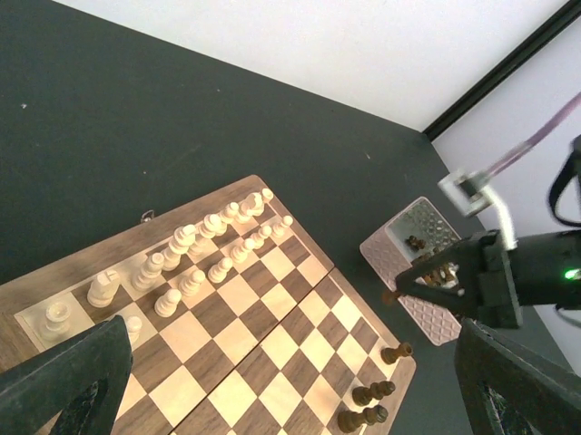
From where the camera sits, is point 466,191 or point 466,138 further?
point 466,138

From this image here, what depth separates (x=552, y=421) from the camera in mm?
61

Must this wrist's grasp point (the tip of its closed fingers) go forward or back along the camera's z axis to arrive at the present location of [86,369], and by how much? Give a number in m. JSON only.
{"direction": "back", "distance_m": 0.020}

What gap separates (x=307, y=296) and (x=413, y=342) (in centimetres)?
18.3

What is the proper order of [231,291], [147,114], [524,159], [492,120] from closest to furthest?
[231,291]
[147,114]
[524,159]
[492,120]

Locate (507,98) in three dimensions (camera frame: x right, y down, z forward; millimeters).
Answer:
(501, -283, 817)

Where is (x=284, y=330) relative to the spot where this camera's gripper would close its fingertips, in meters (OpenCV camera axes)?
(-0.007, 0.068, 0.229)

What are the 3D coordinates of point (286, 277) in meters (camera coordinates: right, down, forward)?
(-0.005, 0.058, 0.360)

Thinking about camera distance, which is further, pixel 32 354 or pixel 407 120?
pixel 407 120

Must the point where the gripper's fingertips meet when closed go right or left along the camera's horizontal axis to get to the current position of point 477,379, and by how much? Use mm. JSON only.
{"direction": "right", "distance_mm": 44}

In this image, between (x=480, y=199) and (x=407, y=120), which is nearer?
(x=480, y=199)

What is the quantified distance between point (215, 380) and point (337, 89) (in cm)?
63.4

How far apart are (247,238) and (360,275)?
0.584ft

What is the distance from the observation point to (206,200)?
1.177ft

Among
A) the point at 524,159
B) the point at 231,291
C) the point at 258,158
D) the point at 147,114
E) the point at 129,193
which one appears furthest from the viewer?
the point at 524,159

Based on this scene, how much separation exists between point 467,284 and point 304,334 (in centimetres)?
15.0

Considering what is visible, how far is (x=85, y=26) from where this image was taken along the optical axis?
44.4 cm

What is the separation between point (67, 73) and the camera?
383 mm

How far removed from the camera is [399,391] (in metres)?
0.362

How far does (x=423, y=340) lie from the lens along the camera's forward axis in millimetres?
463

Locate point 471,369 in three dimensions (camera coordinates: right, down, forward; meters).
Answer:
(0.044, 0.037, 0.087)

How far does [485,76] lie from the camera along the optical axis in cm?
83.4

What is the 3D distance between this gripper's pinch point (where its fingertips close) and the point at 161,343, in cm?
19.9

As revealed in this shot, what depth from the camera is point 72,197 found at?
0.308 meters

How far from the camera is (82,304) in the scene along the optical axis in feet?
0.804

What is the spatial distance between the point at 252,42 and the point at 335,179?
272 mm

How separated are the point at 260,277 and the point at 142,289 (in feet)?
0.365
